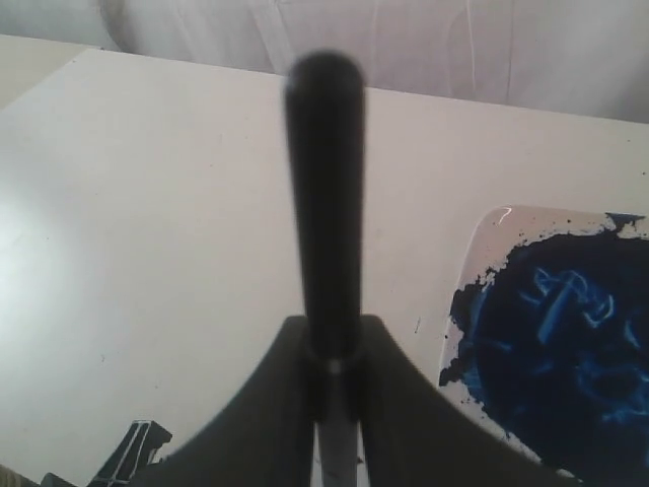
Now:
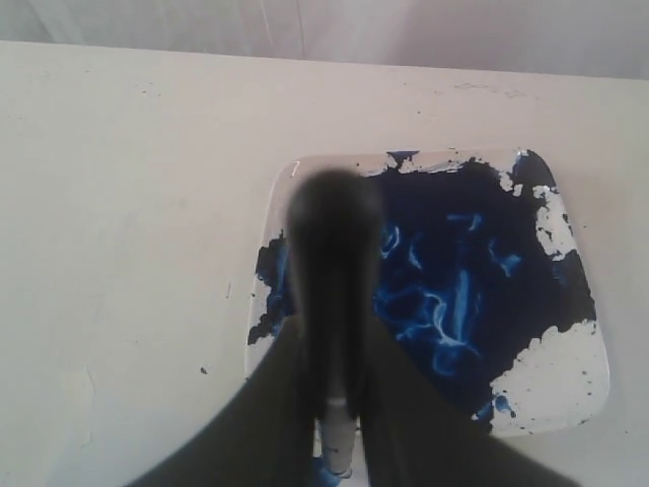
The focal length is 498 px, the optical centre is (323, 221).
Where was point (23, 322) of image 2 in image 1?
[233, 315]
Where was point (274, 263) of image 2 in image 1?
[468, 307]
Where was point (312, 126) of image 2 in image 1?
[517, 174]
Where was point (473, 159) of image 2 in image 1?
out of view
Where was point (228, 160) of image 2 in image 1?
[426, 198]
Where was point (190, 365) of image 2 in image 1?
hidden
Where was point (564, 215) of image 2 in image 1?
out of view
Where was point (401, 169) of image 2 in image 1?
[620, 234]
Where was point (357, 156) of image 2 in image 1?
[570, 212]
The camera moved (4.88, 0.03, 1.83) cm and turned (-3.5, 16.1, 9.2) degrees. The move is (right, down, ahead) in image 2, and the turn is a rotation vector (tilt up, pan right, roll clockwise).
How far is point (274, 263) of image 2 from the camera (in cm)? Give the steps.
Match in image 1: (468, 307)
Lens distortion: small
Without the rotation = (468, 307) rotated by (3.5, -16.1, -9.2) degrees = (333, 261)
Parallax in x = 333 - 274 = 59 px
Pixels from centre = 333 - 323 = 10 px
Depth = (focal length · move right - pixels from centre · move ahead) / parallax = (498 · 4.88 - 10 · 1.83) / 59 = (2430.24 - 18.3) / 59 = 2411.94 / 59 = 40.9 cm
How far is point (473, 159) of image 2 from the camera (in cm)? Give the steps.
Match in image 1: out of view, so can't triangulate
Estimated depth ≈ 45.0 cm
